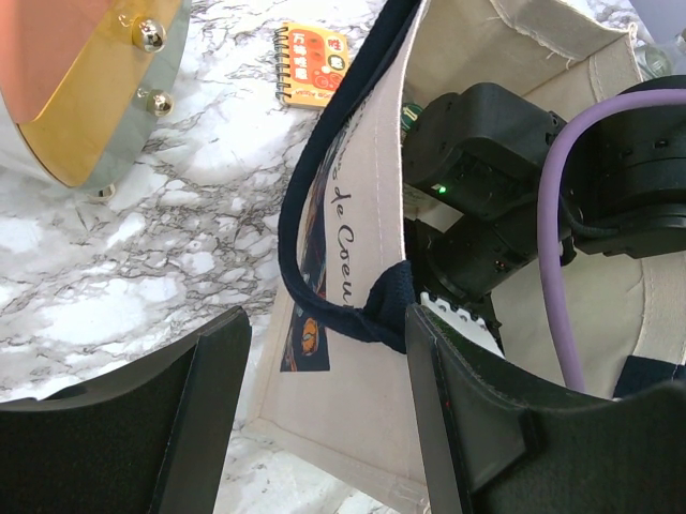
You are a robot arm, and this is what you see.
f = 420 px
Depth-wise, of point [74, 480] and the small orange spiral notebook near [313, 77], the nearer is point [74, 480].
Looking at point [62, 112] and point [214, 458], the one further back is point [62, 112].
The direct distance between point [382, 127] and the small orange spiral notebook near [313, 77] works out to 34.0 centimetres.
